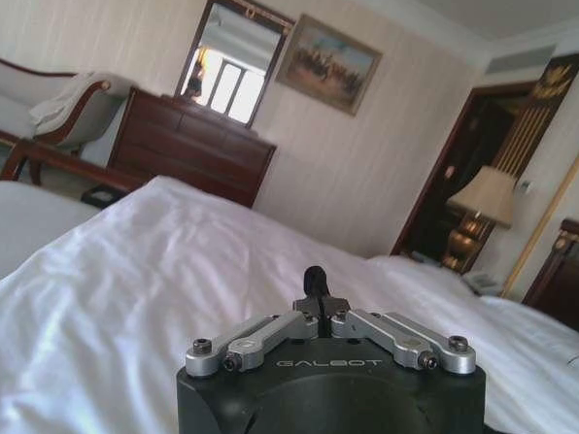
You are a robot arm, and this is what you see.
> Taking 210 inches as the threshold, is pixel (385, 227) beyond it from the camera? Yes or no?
No.
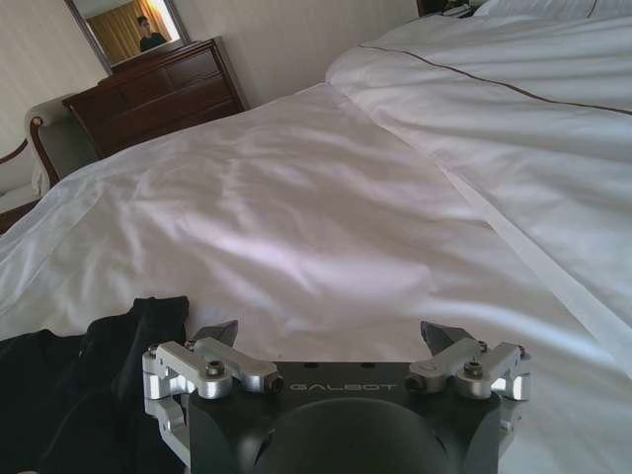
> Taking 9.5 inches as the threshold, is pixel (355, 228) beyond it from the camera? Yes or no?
Yes.
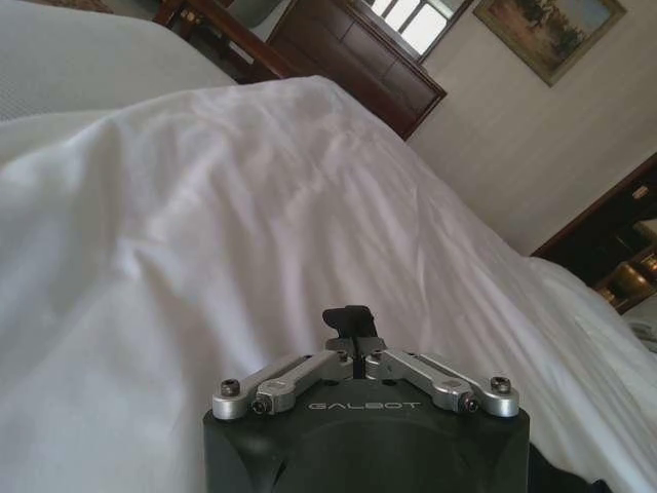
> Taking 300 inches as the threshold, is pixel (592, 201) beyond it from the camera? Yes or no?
No.
